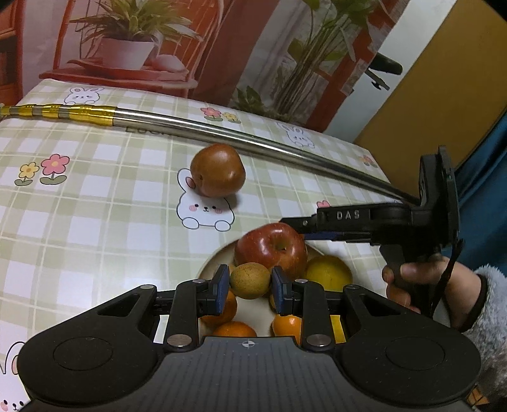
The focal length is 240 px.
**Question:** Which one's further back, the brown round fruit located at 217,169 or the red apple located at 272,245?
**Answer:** brown round fruit

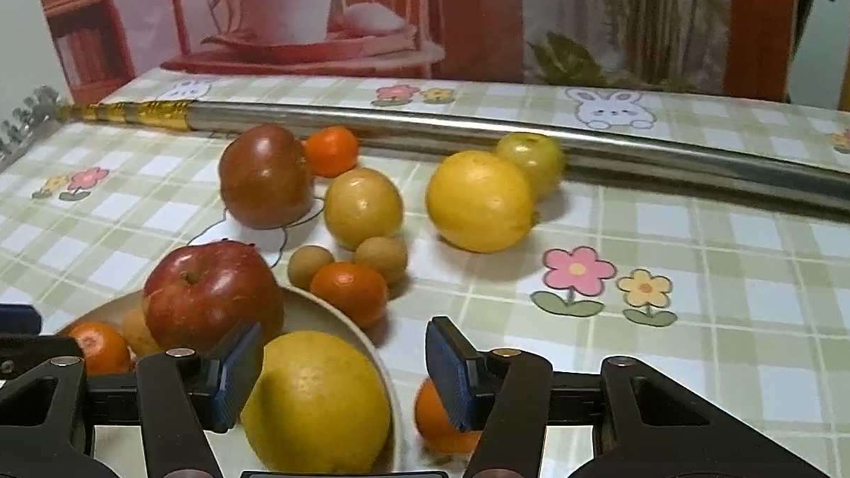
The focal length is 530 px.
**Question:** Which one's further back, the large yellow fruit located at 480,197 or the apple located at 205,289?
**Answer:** large yellow fruit

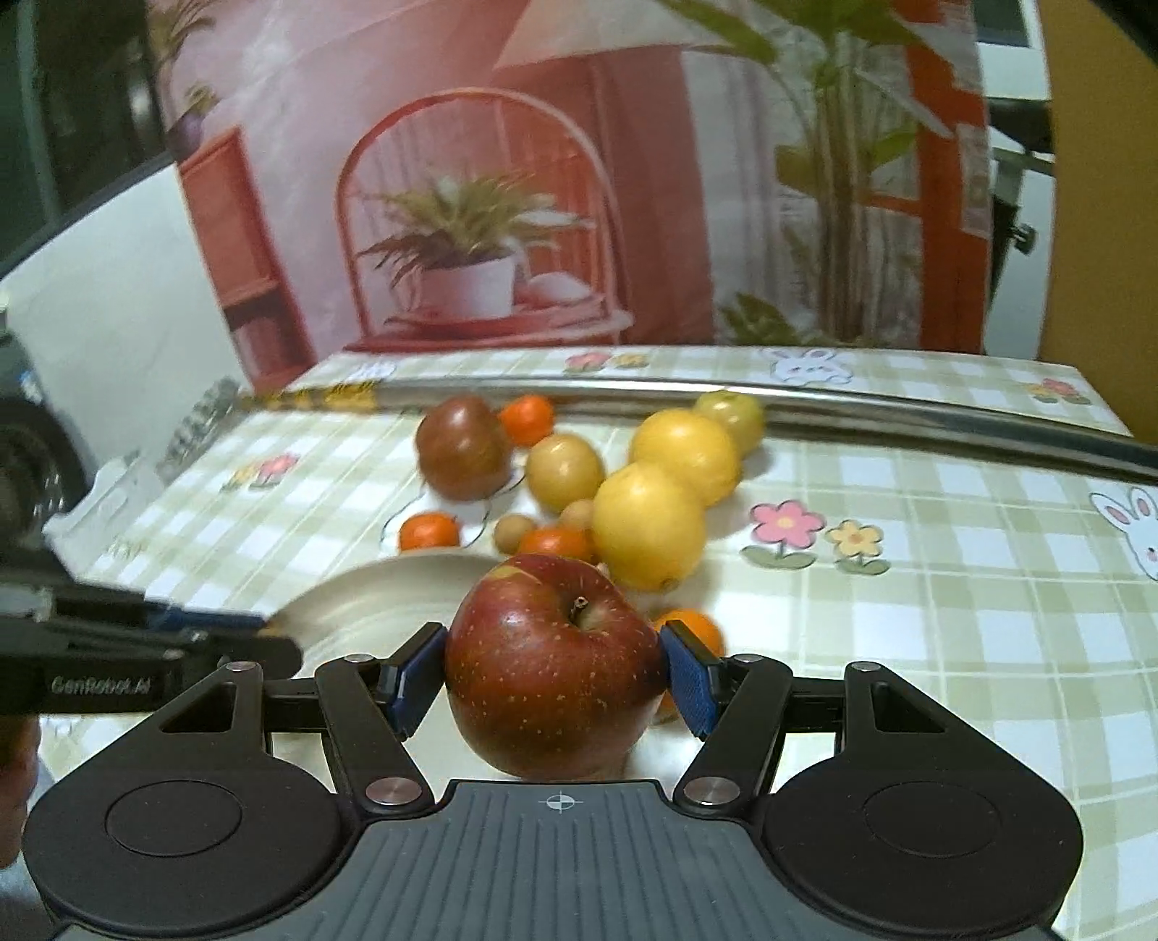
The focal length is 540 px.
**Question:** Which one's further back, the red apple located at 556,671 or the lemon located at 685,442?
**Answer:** lemon

